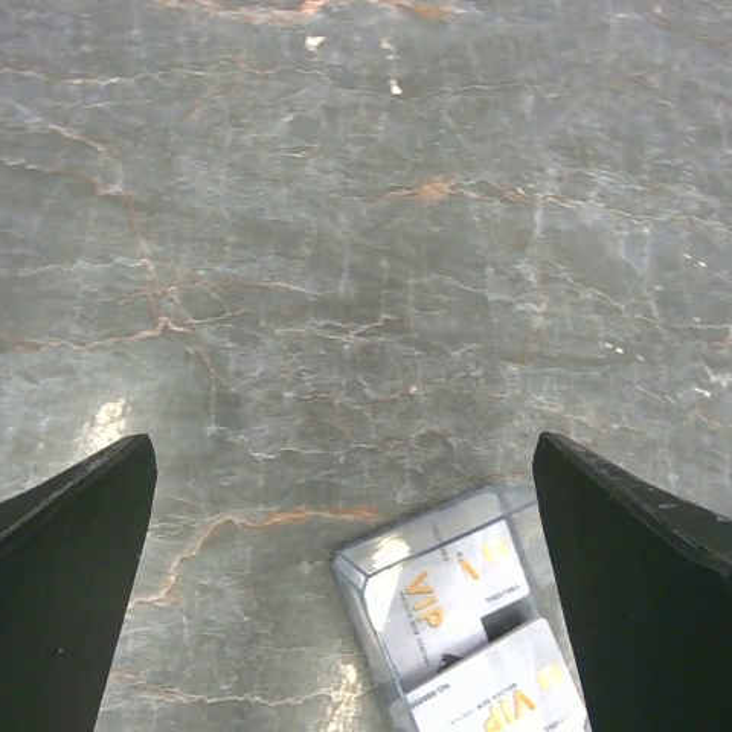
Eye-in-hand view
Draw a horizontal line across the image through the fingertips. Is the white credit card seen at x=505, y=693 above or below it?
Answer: Below.
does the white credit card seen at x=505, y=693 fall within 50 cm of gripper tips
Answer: Yes.
